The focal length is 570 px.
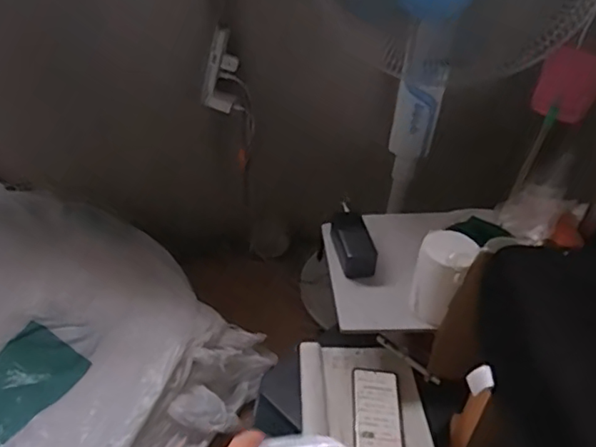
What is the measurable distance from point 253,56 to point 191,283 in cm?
59.7

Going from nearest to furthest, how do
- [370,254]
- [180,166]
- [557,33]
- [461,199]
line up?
[557,33]
[370,254]
[461,199]
[180,166]

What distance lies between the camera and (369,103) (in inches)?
61.33

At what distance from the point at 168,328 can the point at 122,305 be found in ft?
0.503

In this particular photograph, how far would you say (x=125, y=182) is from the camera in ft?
4.835

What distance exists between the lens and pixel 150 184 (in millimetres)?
1491

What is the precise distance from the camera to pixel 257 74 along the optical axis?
145.3 centimetres

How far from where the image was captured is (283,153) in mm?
1571

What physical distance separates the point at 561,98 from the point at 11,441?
4.221 feet

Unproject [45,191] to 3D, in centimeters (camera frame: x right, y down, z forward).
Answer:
(-68.8, -8.7, 147.6)

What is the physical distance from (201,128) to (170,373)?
63.3cm

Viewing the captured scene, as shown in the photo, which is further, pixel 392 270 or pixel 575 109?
pixel 575 109

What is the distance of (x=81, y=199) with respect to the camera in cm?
148.1

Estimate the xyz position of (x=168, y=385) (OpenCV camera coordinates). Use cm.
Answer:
(-27.8, 34.5, 117.5)

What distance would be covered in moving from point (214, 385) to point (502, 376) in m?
0.715

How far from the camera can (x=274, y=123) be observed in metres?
1.530

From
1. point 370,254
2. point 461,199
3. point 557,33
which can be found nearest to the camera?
point 557,33

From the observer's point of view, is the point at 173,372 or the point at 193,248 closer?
the point at 173,372

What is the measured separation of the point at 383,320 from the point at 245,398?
0.477 meters

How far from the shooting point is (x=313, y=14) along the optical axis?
1440mm

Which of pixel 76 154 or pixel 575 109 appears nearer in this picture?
pixel 575 109

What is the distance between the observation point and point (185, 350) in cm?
123.6

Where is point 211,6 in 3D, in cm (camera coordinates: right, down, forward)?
(-20.2, -49.2, 130.1)
